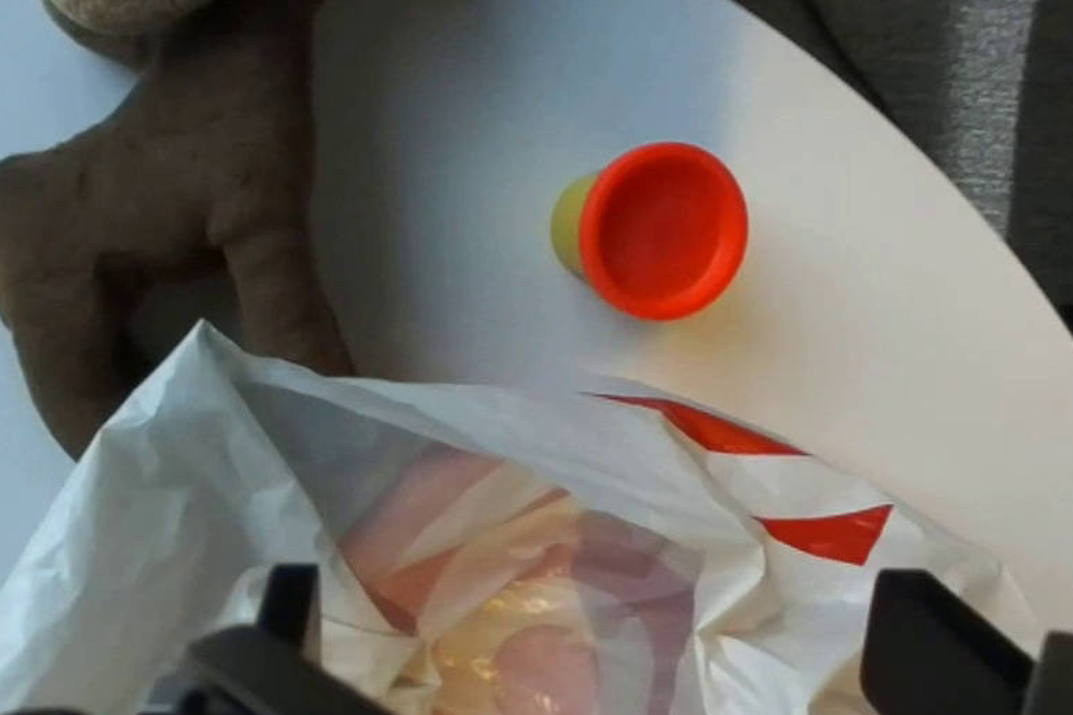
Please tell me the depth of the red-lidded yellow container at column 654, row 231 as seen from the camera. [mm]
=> 310mm
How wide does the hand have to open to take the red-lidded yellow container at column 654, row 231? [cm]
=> 5.3cm
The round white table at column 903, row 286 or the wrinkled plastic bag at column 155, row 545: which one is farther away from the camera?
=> the round white table
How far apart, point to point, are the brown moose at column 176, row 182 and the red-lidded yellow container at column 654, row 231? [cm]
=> 14.1cm
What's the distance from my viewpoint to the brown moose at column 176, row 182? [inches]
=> 10.8in
